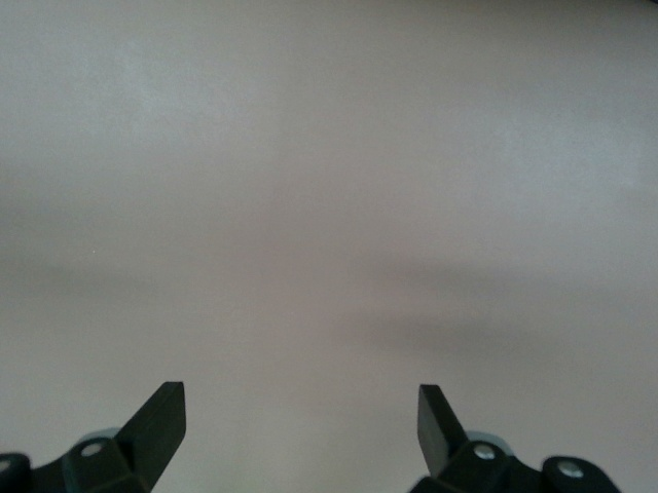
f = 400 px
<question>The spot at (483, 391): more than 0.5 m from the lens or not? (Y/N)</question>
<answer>Y</answer>
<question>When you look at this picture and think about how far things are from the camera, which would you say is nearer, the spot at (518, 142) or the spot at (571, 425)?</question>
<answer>the spot at (518, 142)</answer>
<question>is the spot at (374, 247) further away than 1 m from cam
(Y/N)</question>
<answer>N</answer>
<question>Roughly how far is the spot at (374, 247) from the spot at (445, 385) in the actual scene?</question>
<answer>0.238 m</answer>
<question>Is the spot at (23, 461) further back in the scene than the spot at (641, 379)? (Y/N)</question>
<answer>N</answer>
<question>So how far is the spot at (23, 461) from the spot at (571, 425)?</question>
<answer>0.709 m</answer>
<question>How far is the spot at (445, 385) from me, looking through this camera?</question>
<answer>0.589 m</answer>
